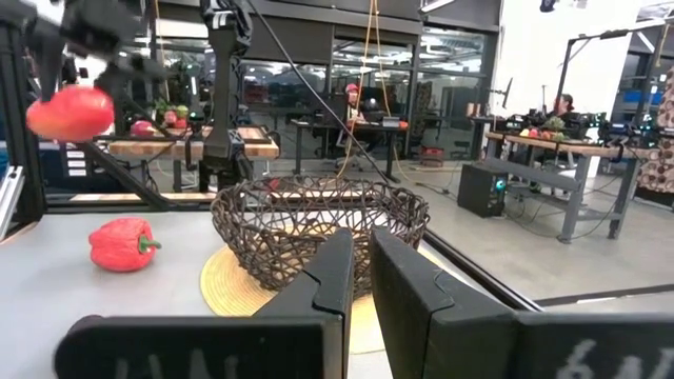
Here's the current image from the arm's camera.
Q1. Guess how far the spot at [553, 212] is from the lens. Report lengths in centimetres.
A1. 351.8 centimetres

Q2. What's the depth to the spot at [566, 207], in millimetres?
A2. 3091 millimetres

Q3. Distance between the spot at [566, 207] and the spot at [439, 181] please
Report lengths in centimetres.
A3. 168.1 centimetres

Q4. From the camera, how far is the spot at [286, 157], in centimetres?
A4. 488.1 centimetres

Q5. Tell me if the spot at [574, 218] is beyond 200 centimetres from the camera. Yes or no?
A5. yes

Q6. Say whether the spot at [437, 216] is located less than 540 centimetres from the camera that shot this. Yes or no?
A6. yes

